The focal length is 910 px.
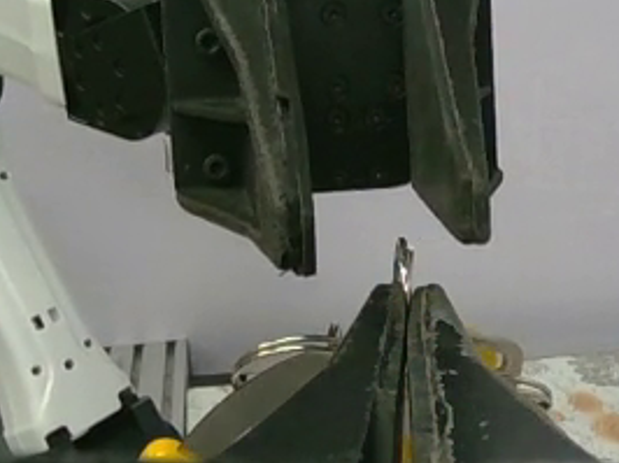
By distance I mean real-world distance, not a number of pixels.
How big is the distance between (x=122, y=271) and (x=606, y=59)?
48.4cm

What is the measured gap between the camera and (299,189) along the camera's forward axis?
160mm

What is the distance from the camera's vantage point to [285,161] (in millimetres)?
162

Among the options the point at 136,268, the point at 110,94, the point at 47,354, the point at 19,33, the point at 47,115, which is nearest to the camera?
the point at 110,94

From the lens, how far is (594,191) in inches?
34.03

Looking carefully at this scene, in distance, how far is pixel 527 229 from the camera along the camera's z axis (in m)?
0.876

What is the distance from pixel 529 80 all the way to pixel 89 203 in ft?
1.335

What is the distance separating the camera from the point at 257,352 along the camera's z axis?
88.5cm

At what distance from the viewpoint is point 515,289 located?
90.5 centimetres

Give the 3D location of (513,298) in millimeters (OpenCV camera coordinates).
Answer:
(206, 68, 911)

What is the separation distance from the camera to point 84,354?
21.56 inches

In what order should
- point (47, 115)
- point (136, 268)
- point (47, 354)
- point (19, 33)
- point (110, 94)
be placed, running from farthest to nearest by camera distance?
point (136, 268)
point (47, 115)
point (47, 354)
point (19, 33)
point (110, 94)

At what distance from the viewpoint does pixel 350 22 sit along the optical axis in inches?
8.79

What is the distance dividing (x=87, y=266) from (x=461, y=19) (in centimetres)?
71.4

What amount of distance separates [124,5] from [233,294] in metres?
0.563

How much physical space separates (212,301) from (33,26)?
20.47 inches

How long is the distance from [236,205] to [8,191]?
0.365 meters

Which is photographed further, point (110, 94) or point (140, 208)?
point (140, 208)

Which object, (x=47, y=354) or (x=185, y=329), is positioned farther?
(x=185, y=329)

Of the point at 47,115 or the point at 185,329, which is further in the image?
the point at 185,329

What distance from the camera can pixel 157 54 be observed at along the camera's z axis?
32.7 cm

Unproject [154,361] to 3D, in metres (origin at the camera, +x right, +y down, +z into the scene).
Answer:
(-0.140, 0.119, 0.866)

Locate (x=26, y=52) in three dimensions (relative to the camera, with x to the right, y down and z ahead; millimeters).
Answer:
(-118, -76, 395)
